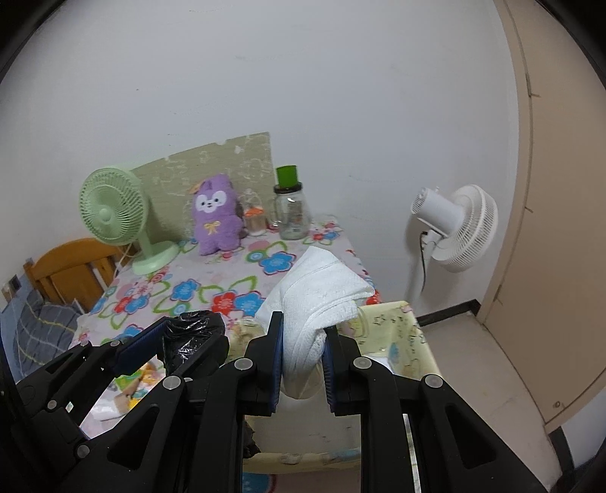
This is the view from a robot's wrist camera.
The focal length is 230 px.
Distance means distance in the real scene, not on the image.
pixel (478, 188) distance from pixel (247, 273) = 0.70 m.
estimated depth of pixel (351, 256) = 0.52 m.
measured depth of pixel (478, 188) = 0.53 m.
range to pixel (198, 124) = 0.55 m.
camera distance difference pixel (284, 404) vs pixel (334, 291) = 0.14 m.
